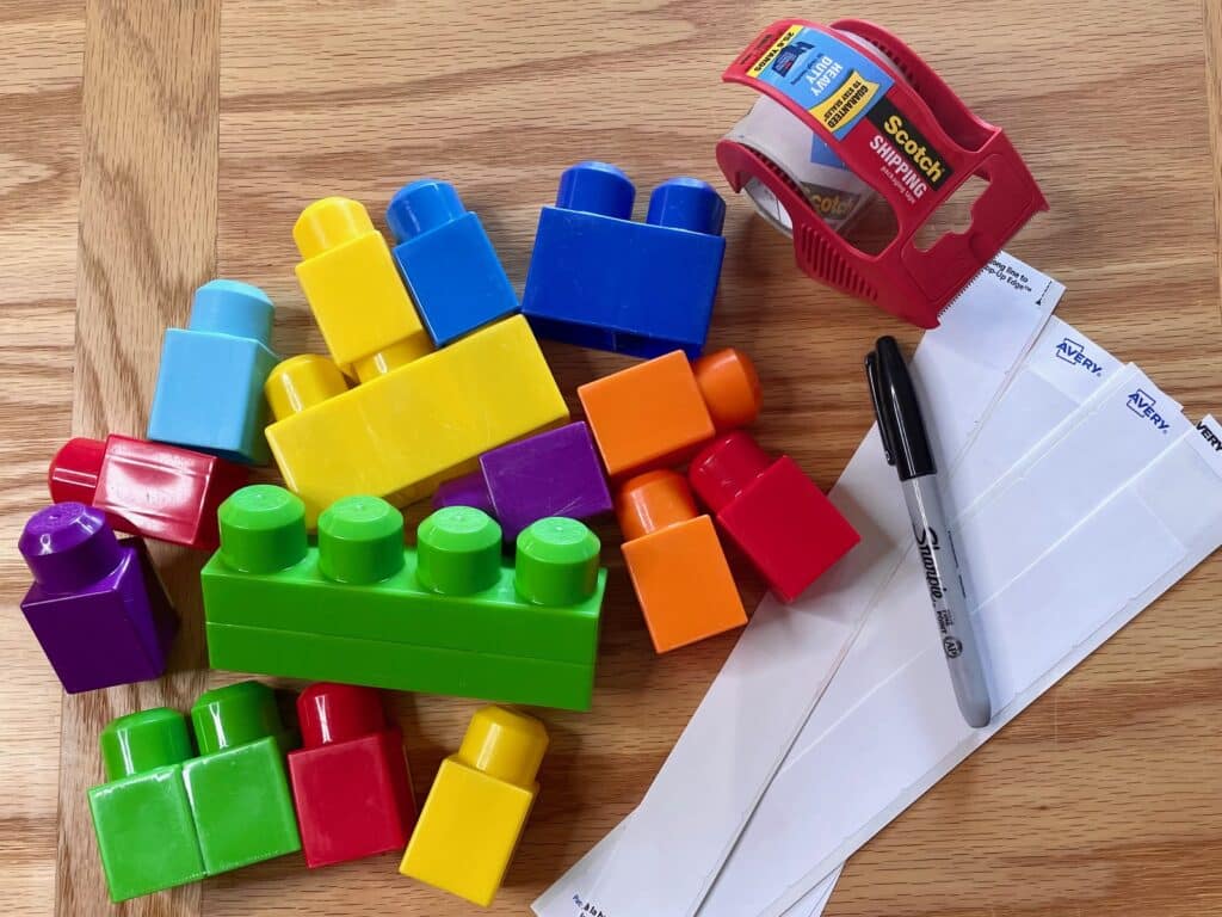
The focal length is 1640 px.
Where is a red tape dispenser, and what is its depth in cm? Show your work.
Position in the image: (866, 152)
Edge pixels: (747, 49), (981, 266)
Size in the image = sqrt((981 - 747)^2 + (266 - 49)^2) = 319 px
Real size: about 10.2 cm
Distance = focal length * real size / size in the image = 1640 * 10.2 / 319 = 52.4 cm
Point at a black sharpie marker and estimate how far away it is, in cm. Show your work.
Position in the image: (927, 524)
Edge pixels: (880, 338), (979, 726)
Size in the image = sqrt((979 - 880)^2 + (726 - 338)^2) = 400 px
Real size: about 13.3 cm
Distance = focal length * real size / size in the image = 1640 * 13.3 / 400 = 54.5 cm
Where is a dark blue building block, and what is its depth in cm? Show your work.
Position in the image: (627, 265)
Edge pixels: (526, 277), (724, 251)
Size in the image = sqrt((724 - 526)^2 + (277 - 251)^2) = 200 px
Real size: about 6.5 cm
Distance = focal length * real size / size in the image = 1640 * 6.5 / 200 = 53.3 cm
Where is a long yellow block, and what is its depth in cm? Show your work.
Position in the image: (408, 416)
Edge pixels: (273, 453), (553, 379)
Size in the image = sqrt((553 - 273)^2 + (453 - 379)^2) = 290 px
Real size: about 9.4 cm
Distance = focal length * real size / size in the image = 1640 * 9.4 / 290 = 53.2 cm
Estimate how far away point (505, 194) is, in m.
0.566
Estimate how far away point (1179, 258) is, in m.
0.560
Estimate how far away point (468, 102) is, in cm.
56.8
